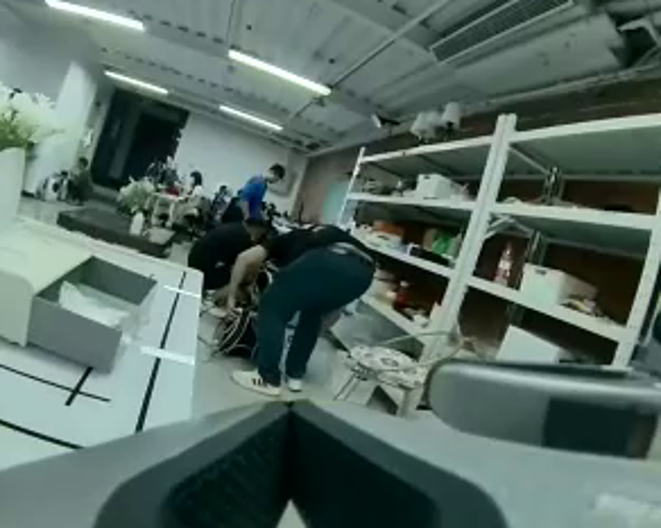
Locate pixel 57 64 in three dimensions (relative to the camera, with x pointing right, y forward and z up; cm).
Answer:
(-349.6, 312.2, 256.9)

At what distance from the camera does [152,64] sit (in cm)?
393.3

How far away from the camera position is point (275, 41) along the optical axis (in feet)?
10.479

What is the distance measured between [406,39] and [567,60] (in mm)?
1144

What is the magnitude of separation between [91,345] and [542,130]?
1974 mm

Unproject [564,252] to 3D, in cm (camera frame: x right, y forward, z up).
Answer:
(139.7, 189.2, 4.1)

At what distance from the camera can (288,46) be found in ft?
10.616

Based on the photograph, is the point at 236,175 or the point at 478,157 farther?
the point at 236,175

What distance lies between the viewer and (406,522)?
6.8 cm

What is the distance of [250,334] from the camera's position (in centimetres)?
214.0

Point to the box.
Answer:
(100, 313)

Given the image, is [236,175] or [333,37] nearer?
[333,37]

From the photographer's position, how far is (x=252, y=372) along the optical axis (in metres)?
1.893

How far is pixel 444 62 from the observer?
2281 millimetres

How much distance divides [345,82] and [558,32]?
2.551m

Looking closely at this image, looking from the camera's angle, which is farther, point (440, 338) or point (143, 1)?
point (143, 1)

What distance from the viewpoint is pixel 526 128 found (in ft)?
7.573

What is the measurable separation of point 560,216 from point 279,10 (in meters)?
2.814
